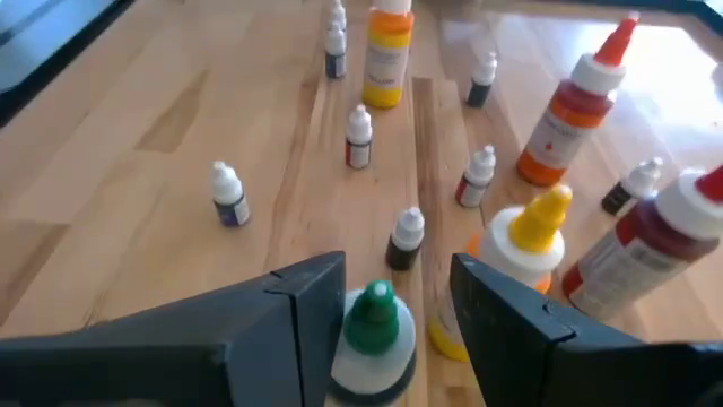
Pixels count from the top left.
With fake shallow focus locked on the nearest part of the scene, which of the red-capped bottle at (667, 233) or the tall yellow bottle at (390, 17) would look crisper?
the red-capped bottle
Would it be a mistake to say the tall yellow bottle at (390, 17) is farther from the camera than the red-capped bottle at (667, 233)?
no
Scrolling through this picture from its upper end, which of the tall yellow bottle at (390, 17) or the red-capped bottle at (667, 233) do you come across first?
the tall yellow bottle
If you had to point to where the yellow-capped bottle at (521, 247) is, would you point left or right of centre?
right
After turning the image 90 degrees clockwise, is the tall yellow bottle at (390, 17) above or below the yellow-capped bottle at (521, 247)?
above
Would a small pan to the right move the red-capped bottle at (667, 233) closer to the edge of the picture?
no
